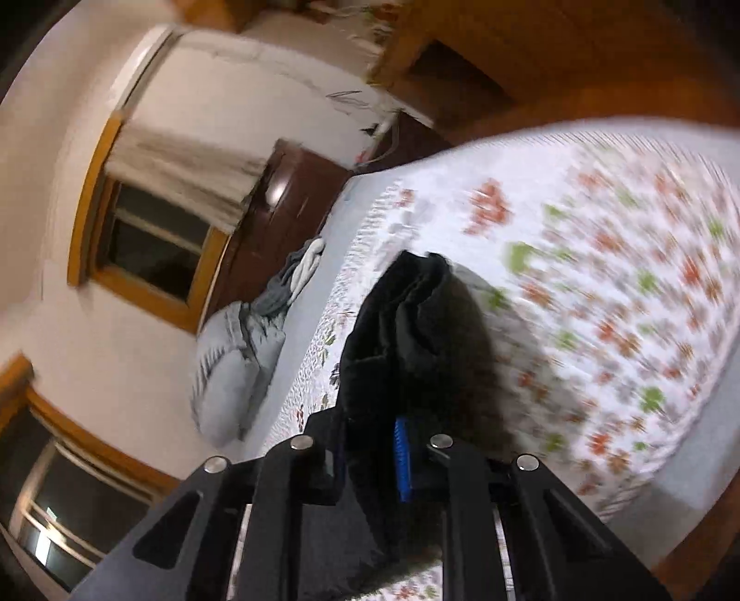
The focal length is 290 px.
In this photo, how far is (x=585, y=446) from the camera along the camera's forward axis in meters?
0.116

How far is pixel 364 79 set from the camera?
5.409ft

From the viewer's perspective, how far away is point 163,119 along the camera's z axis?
137.0 centimetres

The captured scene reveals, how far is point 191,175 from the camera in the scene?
1.527 m

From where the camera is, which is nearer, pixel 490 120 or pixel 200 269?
pixel 490 120

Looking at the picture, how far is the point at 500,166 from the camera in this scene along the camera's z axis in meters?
0.290

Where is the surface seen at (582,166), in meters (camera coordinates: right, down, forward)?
(0.185, -0.129, 0.169)

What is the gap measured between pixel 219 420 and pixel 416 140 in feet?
6.797

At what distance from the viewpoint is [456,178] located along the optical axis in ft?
1.259

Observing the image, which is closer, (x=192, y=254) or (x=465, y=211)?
(x=465, y=211)

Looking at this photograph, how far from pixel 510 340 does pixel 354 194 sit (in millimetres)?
1271

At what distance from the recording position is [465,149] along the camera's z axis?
39.6cm

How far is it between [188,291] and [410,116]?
2213 millimetres

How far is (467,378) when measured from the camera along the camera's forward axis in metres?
0.223

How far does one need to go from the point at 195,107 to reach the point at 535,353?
8.190 ft

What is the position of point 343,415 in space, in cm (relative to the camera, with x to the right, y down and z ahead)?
(-0.9, 3.6, 9.6)

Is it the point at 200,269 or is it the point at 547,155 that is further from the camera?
the point at 200,269

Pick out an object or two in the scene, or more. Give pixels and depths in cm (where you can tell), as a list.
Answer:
- dark wooden cabinet [287, 194]: 180.3 cm
- black pants [407, 333]
- bedspread [625, 278]
- bed rest grey pillows [236, 370]: 128.3 cm
- pale curtain [182, 172]: 149.8 cm
